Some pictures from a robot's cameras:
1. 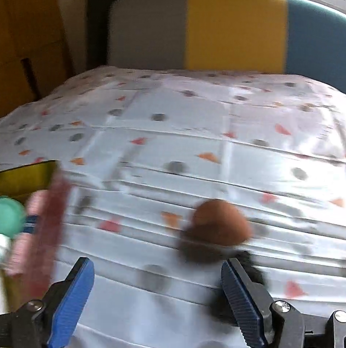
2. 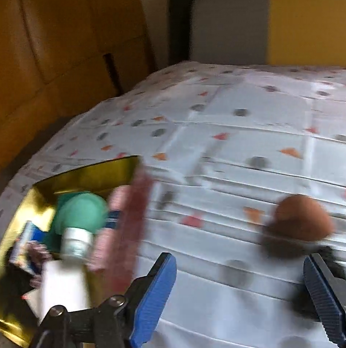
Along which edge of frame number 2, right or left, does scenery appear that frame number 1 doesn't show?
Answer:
left
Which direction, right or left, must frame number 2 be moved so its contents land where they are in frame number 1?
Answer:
left
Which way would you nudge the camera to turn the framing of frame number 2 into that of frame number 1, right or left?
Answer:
right
